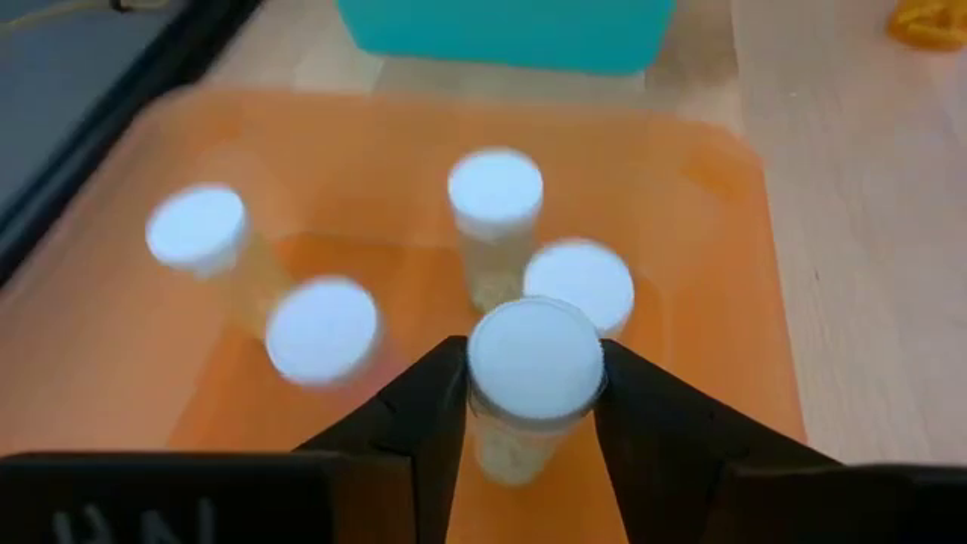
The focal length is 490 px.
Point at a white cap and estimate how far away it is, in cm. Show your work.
Pixel: (576, 272)
Edge pixels: (535, 254), (632, 307)
Span in pixels = √((632 - 535)² + (307 - 254)²) = 111 px
Physical span ≈ 2.6 cm
Distance = focal length · physical span / span in pixels = 490 · 2.6 / 111 = 11.5 cm
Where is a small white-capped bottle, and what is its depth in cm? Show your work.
Pixel: (494, 188)
Edge pixels: (460, 229), (532, 229)
Span in pixels = 532 - 460 = 72 px
Physical span ≈ 2.0 cm
Distance = focal length · physical span / span in pixels = 490 · 2.0 / 72 = 13.6 cm
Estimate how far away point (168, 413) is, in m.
0.158
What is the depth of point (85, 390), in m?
0.127
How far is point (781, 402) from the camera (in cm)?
11.0
